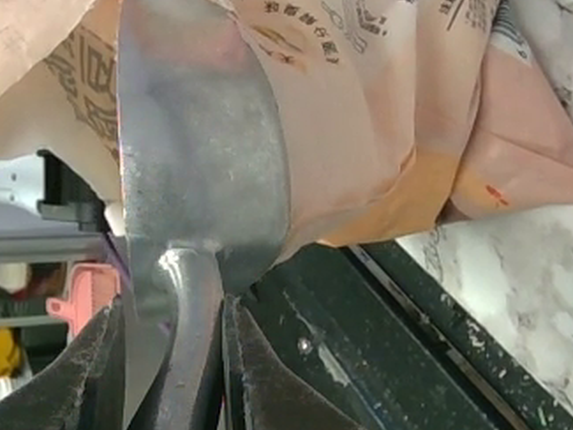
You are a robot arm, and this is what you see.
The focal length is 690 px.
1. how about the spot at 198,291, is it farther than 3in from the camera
Yep
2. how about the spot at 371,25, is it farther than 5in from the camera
Yep
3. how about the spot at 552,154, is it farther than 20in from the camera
Nope
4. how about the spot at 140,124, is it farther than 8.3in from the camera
Nope
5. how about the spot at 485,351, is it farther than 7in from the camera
Yep
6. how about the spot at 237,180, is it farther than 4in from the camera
Yep
